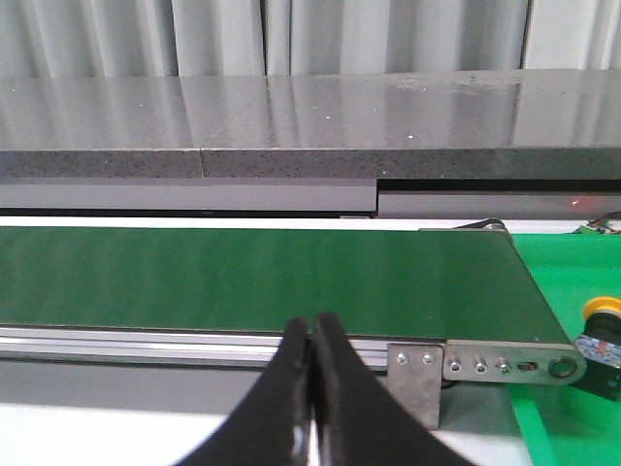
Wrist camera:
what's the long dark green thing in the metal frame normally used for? moving items along
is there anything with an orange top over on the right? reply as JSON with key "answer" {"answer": "yes"}
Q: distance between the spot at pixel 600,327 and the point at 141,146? It's about 51.7 centimeters.
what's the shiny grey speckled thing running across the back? It's a polished slab that looks like stone.
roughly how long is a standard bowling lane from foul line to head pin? about 18.3 m (60 ft)
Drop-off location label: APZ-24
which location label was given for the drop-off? The drop-off location label is APZ-24.
